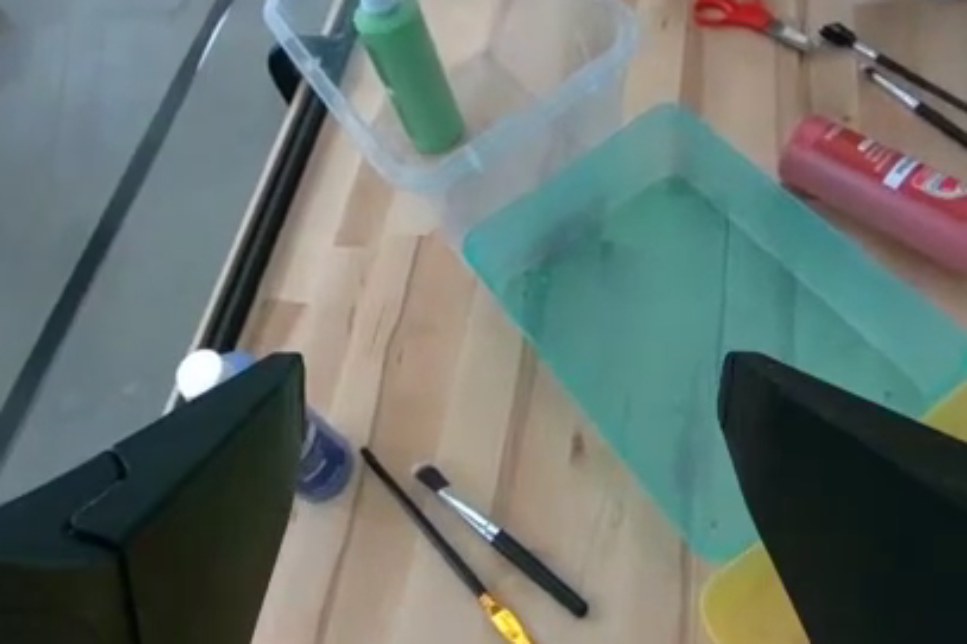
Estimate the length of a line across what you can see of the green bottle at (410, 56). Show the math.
Actual size ≈ 4.4 cm
Endpoints: (379, 72), (433, 46)
Apparent size = √((433 − 379)² + (72 − 46)²) = 60 px
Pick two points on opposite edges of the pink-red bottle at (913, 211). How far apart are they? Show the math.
Actual size ≈ 4.6 cm
Endpoints: (901, 238), (933, 169)
Apparent size = √((933 − 901)² + (238 − 169)²) = 76 px
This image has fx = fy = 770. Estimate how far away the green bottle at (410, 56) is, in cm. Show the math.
Distance from the camera = focal length × actual size / apparent size = 770 × 4.4 / 60 = 56.5 cm
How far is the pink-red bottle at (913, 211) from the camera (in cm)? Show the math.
Distance from the camera = focal length × actual size / apparent size = 770 × 4.6 / 76 = 46.6 cm
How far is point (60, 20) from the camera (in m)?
2.633
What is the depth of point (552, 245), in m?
0.571
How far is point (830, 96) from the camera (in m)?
0.582
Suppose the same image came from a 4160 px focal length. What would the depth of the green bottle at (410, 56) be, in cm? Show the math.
Distance from the camera = focal length × actual size / apparent size = 4160 × 4.4 / 60 = 305.1 cm
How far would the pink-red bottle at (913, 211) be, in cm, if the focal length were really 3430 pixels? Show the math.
Distance from the camera = focal length × actual size / apparent size = 3430 × 4.6 / 76 = 207.6 cm
